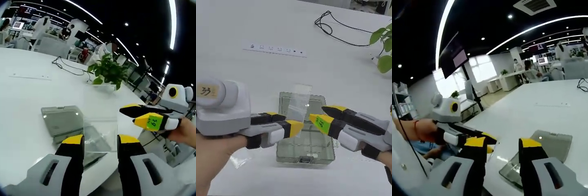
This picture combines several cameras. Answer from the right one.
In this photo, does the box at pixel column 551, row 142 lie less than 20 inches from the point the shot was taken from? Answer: Yes
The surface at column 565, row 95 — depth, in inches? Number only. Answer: 18.4
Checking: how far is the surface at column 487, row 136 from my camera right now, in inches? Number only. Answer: 7.7
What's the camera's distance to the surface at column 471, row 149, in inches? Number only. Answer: 3.0
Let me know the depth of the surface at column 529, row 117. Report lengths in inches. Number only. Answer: 18.2
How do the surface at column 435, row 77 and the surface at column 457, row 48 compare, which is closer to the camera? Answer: surface at column 457, row 48
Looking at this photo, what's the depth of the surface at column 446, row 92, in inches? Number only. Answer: 176.6
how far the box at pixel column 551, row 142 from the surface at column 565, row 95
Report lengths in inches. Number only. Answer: 18.2
